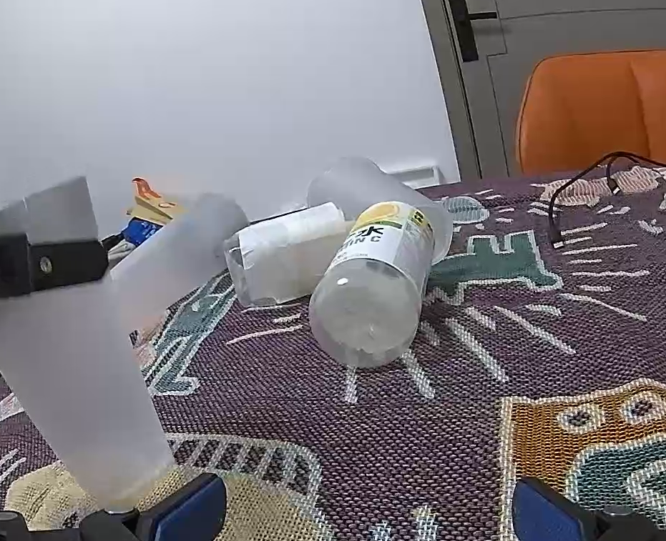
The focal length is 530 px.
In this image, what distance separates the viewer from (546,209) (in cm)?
47.0

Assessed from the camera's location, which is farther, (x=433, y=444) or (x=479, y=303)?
(x=479, y=303)

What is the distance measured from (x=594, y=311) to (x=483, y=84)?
5.106 feet

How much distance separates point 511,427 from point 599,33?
5.625 ft

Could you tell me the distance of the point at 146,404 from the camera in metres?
0.229

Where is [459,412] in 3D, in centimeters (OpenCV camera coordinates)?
(5.9, 6.5, 23.7)

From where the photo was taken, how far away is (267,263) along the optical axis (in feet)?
1.304

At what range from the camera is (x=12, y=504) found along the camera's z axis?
0.839 ft

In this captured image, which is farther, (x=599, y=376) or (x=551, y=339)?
(x=551, y=339)

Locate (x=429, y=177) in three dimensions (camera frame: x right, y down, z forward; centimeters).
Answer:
(32.9, -32.7, 181.4)

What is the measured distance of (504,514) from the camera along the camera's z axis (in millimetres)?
172

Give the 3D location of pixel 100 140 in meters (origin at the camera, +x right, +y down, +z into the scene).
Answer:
(-0.988, -0.584, 2.092)

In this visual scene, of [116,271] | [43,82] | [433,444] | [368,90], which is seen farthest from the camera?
[43,82]

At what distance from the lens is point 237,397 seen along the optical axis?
1.010 feet

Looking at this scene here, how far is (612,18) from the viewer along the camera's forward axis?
143.7cm

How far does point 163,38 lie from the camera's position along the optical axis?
73.38 inches

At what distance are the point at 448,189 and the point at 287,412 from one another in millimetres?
435

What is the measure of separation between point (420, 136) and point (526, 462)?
171.2 cm

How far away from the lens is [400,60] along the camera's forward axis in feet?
5.628

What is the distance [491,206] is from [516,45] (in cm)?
133.0

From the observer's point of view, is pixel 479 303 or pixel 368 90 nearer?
pixel 479 303

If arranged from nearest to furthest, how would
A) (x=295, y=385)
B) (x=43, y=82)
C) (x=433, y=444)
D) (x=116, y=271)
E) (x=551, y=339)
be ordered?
(x=433, y=444), (x=551, y=339), (x=295, y=385), (x=116, y=271), (x=43, y=82)

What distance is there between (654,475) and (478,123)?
1694 millimetres
